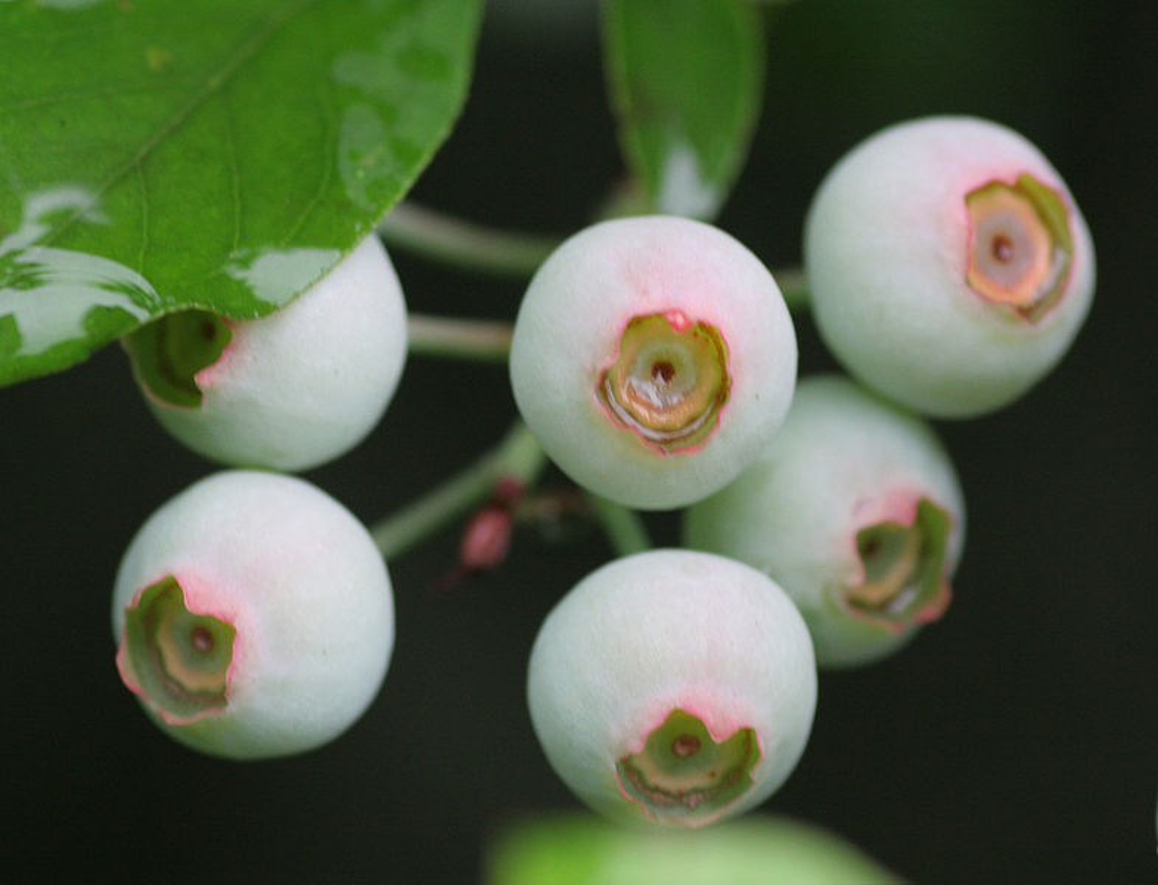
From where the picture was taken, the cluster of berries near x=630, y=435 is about 8 centimeters away.
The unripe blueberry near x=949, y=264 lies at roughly 9 centimeters from the camera.
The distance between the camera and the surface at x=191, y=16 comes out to 9 centimeters.
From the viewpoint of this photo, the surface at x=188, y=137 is 9 centimeters away.
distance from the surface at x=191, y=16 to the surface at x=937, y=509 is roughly 4 centimeters
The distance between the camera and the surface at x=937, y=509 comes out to 9 centimeters.
